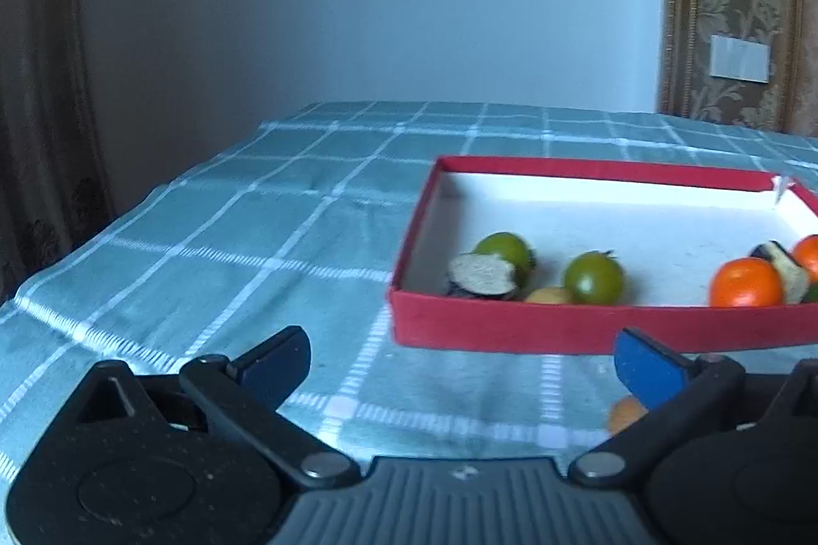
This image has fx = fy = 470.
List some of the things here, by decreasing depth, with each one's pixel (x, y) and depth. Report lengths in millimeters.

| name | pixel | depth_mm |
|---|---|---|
| white light switch | [730, 58] | 844 |
| green tomato | [508, 246] | 247 |
| green tomato | [593, 277] | 227 |

